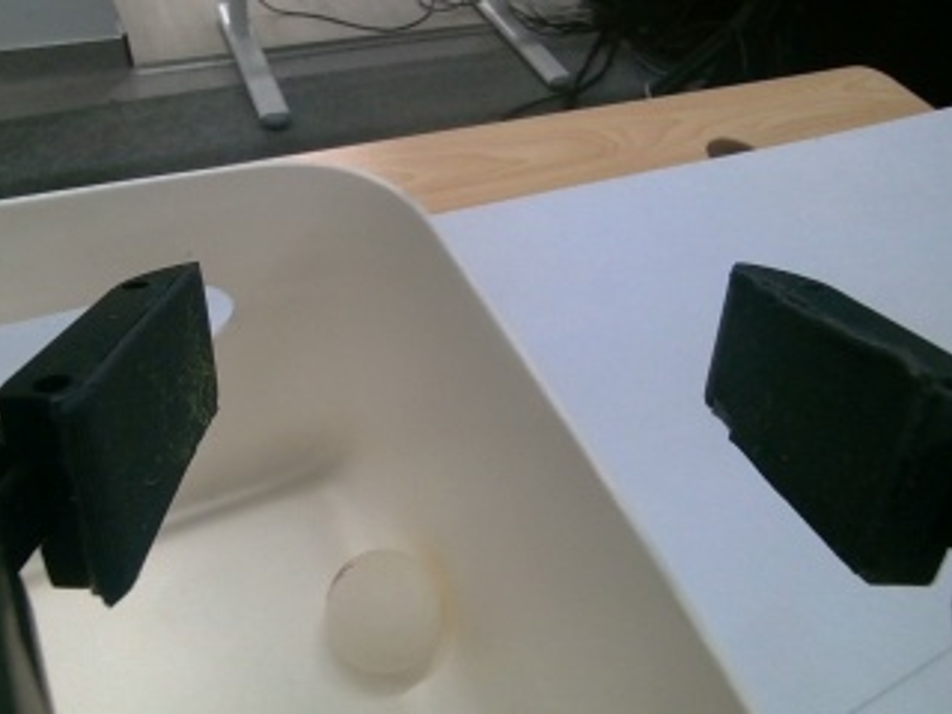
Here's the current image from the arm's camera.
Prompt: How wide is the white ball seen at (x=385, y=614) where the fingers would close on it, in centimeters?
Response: Approximately 4.1 centimeters.

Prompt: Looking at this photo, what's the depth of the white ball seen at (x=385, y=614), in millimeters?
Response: Approximately 228 millimeters.

